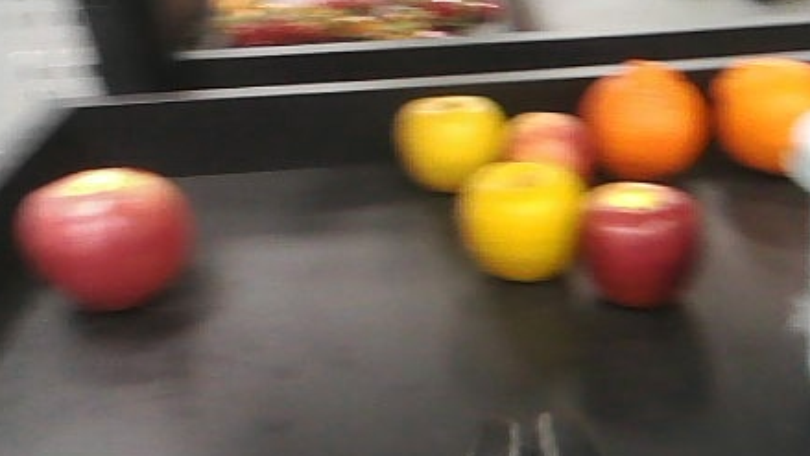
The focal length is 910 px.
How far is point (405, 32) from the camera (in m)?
1.05
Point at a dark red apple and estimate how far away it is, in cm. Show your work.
Location: (547, 137)
Endpoints: (506, 127), (595, 151)
Apparent size = √((595 - 506)² + (151 - 127)²) = 92 px
Real size ≈ 7.3 cm
Depth = focal length · real size / apparent size = 910 · 7.3 / 92 = 72.2 cm
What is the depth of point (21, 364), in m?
0.56
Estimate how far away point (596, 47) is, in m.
0.88
